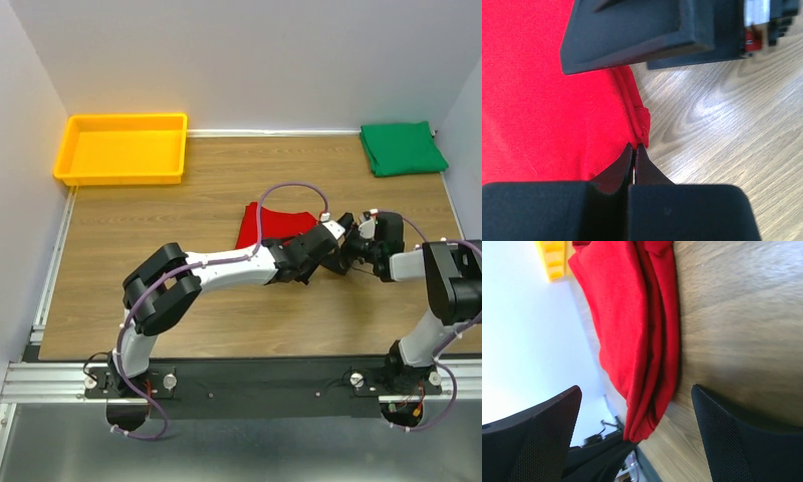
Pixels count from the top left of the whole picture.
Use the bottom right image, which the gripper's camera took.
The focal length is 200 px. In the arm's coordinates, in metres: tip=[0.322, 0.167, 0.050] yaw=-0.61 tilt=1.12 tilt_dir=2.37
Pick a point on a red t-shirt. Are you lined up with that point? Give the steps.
Red t-shirt: pixel (632, 326)
Spot straight below the gripper: (649, 383)
Error right in the image ≈ -0.038 m
Error up in the image ≈ 0.030 m
Image right, in the arm's axes = (cos(yaw), sin(yaw)) = (cos(-0.61), sin(-0.61)) = (0.820, -0.573)
Image up, in the arm's axes = (-sin(yaw), cos(yaw)) = (0.573, 0.820)
Move = error right × image right + error up × image up = -0.038 × (0.820, -0.573) + 0.030 × (0.573, 0.820) = (-0.014, 0.046) m
New position = tip + move = (0.322, 0.167) + (-0.014, 0.046) = (0.308, 0.213) m
Distance to move = √((-0.014)² + 0.046²) = 0.048 m
Lined up (within 0.02 m)? 0.048 ≥ 0.02, so no
